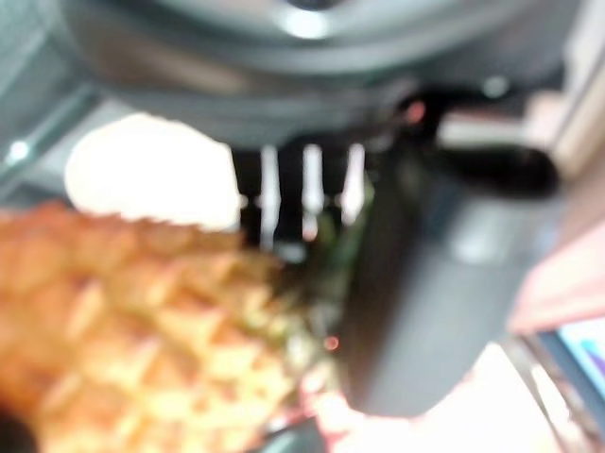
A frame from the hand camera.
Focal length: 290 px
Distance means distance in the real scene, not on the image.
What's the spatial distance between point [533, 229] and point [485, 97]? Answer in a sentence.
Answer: Taking depth into account, point [533, 229] and point [485, 97] are 3 centimeters apart.
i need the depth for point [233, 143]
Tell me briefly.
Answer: Point [233, 143] has a depth from the camera of 9 centimeters.
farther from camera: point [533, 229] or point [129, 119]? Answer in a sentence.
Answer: Comparing point [129, 119] and point [533, 229], the more distant object is point [129, 119].
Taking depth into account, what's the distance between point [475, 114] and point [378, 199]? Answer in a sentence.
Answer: A straight line from point [475, 114] to point [378, 199] would be 3 centimeters long.
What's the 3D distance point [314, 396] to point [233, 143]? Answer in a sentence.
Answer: Taking depth into account, point [314, 396] and point [233, 143] are 9 centimeters apart.
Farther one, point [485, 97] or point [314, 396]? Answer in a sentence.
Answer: Of the pair point [485, 97] and point [314, 396], the one farther out is point [314, 396].
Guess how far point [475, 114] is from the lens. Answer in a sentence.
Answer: Seen from the camera, point [475, 114] lies at a depth of 6 centimeters.
